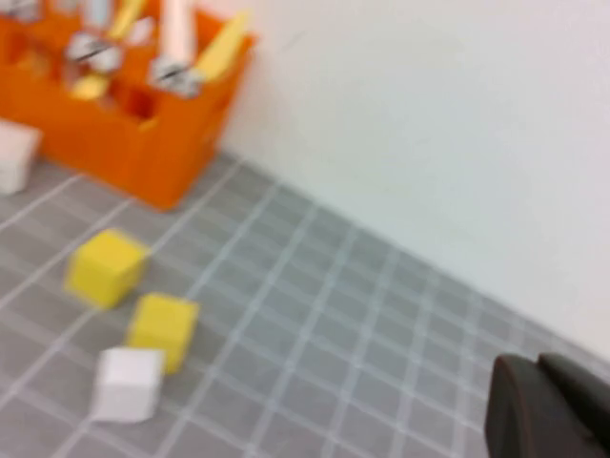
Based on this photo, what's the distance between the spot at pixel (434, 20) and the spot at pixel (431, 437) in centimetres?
approximately 35.2 centimeters
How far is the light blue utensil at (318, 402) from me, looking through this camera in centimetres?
The camera can't see the light blue utensil from here.
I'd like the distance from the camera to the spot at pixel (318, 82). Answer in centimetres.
approximately 57.1 centimeters
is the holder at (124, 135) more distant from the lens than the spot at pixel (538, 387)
yep
